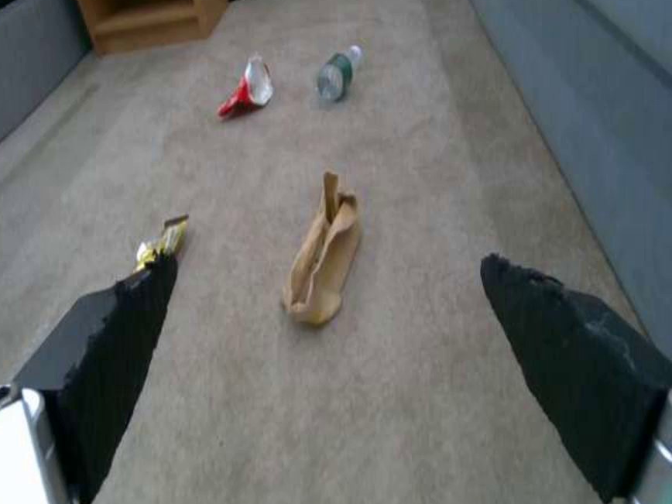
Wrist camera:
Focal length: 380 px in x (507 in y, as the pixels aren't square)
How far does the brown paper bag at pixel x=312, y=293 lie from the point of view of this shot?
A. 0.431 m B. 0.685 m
A
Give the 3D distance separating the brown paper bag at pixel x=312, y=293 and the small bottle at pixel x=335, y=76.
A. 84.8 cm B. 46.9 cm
B
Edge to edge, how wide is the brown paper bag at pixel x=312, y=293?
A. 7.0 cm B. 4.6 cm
A
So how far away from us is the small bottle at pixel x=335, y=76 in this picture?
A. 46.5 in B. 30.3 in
B
